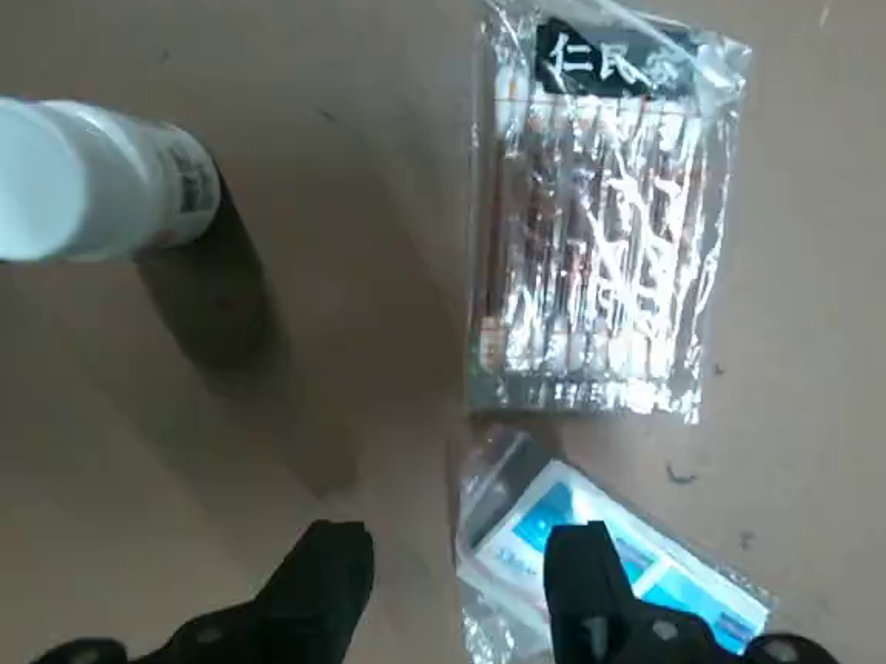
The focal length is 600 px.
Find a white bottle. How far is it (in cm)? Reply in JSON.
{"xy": [100, 184], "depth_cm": 11.3}
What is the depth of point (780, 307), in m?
0.179
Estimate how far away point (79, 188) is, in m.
0.110
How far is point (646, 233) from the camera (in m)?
0.171
